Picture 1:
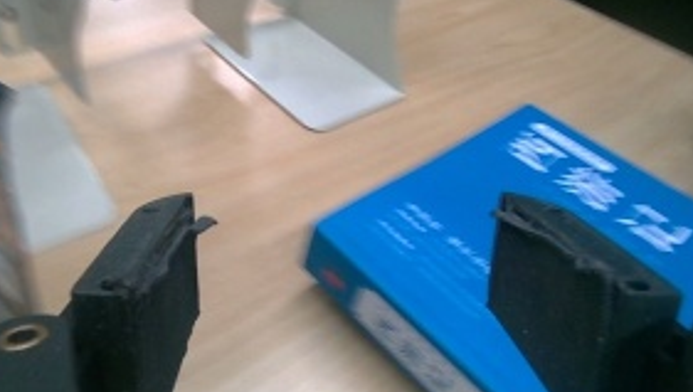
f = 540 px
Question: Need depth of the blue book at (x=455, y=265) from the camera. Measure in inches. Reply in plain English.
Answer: By my estimate, the blue book at (x=455, y=265) is 9.0 inches from the camera.

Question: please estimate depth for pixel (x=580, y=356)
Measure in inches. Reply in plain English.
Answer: The distance between the lens and pixel (x=580, y=356) is 3.0 inches.

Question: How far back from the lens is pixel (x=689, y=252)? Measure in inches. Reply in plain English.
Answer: The distance between the camera and pixel (x=689, y=252) comes out to 10.2 inches.

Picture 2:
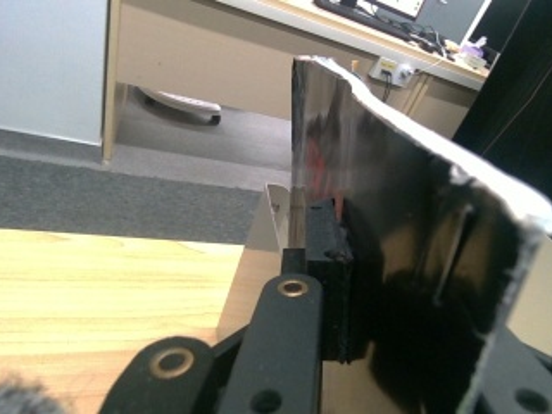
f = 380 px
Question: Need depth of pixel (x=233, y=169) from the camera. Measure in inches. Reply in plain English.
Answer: From the lens, pixel (x=233, y=169) is about 67.9 inches away.

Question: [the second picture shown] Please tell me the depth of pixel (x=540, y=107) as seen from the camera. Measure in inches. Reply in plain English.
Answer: The distance between the camera and pixel (x=540, y=107) comes out to 49.9 inches.

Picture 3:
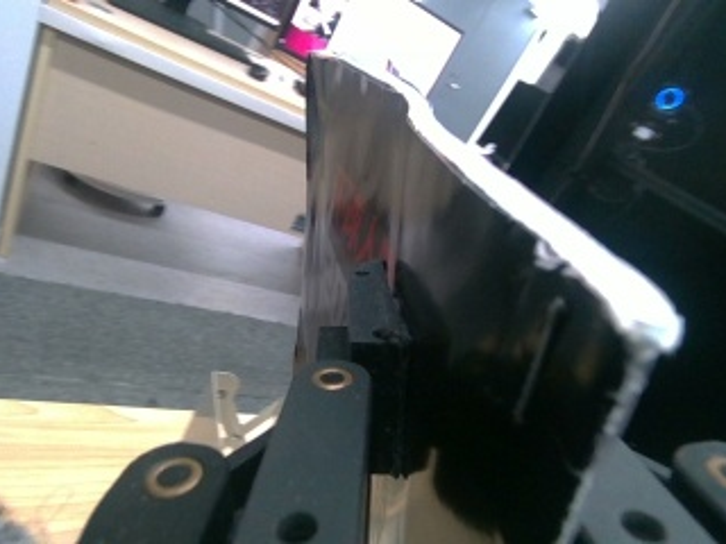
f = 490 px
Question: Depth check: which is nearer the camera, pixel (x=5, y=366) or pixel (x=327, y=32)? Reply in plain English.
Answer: Weighing pixel (x=5, y=366) against pixel (x=327, y=32) for camera distance, the nearer is pixel (x=5, y=366).

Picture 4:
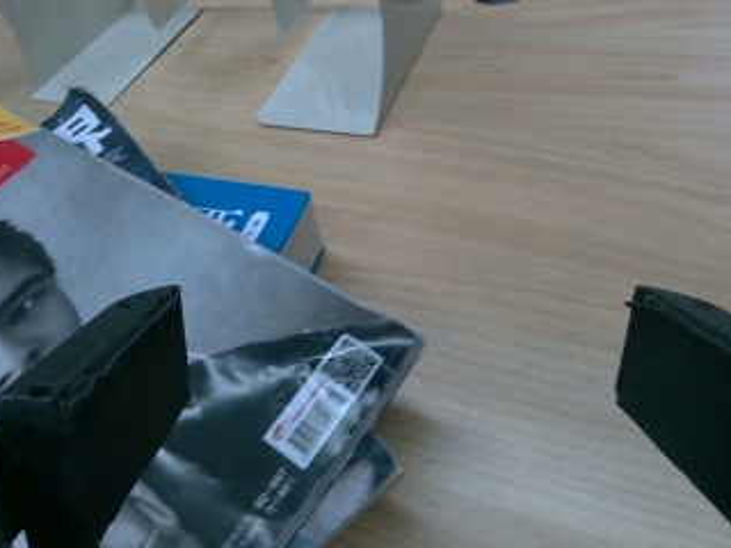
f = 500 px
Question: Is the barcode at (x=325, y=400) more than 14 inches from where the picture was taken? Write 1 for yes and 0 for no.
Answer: 0

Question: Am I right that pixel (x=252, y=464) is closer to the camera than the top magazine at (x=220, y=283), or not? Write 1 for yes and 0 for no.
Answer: 1

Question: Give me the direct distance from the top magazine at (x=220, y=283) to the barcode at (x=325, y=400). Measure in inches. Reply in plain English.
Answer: Measured point to point, the top magazine at (x=220, y=283) and the barcode at (x=325, y=400) are 2.3 inches apart.

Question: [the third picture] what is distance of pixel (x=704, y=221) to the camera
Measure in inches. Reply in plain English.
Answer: Pixel (x=704, y=221) has a depth from the camera of 50.8 inches.

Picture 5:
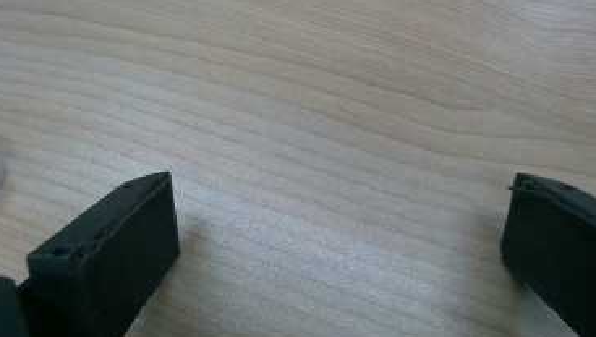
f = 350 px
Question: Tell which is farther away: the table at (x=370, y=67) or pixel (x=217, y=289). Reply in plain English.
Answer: Out of the table at (x=370, y=67) and pixel (x=217, y=289), the one further from the camera is the table at (x=370, y=67).

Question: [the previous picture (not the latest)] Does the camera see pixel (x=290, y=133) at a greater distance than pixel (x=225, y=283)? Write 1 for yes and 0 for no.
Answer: 1

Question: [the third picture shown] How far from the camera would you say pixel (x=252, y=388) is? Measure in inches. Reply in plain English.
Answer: Along the camera's viewing axis, pixel (x=252, y=388) is 57.7 inches out.

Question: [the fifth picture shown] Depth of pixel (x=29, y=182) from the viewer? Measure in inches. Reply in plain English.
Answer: Pixel (x=29, y=182) appears at a camera distance of 4.3 inches.

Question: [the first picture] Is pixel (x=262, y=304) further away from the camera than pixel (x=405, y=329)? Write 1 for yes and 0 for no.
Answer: 1

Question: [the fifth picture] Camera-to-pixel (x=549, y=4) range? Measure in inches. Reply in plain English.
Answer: The z-distance from the camera to pixel (x=549, y=4) is 5.4 inches.

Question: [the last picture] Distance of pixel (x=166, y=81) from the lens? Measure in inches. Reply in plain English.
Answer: Measured from the camera, pixel (x=166, y=81) is 4.9 inches away.

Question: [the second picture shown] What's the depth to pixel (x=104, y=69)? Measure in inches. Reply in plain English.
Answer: The depth of pixel (x=104, y=69) is 50.8 inches.

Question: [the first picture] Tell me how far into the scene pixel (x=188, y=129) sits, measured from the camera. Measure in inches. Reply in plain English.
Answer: The range from the camera to pixel (x=188, y=129) is 12.8 inches.

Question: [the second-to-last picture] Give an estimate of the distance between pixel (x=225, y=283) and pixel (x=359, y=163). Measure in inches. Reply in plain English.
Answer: The real-world distance between pixel (x=225, y=283) and pixel (x=359, y=163) is approximately 5.2 inches.

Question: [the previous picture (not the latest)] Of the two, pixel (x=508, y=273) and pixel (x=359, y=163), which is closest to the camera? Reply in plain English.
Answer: Out of pixel (x=508, y=273) and pixel (x=359, y=163), closest to the camera is pixel (x=508, y=273).

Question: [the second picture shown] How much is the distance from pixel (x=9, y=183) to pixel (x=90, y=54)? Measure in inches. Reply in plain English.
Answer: The direct distance between pixel (x=9, y=183) and pixel (x=90, y=54) works out to 19.5 inches.

